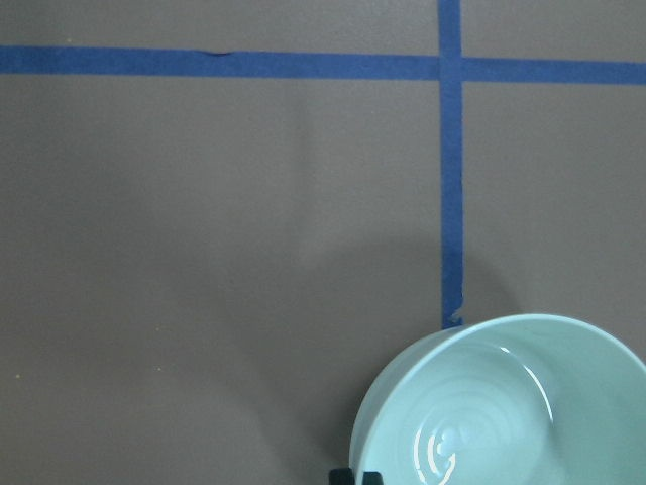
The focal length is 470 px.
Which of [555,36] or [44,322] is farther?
[555,36]

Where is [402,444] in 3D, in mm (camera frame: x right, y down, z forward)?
(34, 86, 202)

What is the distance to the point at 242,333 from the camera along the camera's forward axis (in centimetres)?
19.0

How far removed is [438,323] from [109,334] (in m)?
0.134

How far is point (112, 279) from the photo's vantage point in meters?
0.181

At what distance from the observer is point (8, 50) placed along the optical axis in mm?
170

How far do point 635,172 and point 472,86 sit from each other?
87mm

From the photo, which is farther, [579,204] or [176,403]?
[579,204]

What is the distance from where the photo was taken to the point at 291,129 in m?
0.187

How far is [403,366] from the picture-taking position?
0.183 m

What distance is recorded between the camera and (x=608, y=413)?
0.627 feet

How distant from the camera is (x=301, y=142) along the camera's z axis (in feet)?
0.618

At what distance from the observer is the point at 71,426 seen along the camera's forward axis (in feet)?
0.598

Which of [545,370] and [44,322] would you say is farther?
[545,370]

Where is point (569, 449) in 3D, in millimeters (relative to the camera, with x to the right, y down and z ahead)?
(109, 90, 206)

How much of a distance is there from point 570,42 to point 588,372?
14.0cm

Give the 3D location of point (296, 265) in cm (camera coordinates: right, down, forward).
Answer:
(-1.1, 0.8, 19.1)

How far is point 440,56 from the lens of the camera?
194 mm

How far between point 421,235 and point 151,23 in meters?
0.135

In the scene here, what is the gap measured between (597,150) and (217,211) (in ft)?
0.551

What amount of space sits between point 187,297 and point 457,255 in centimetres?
11.4
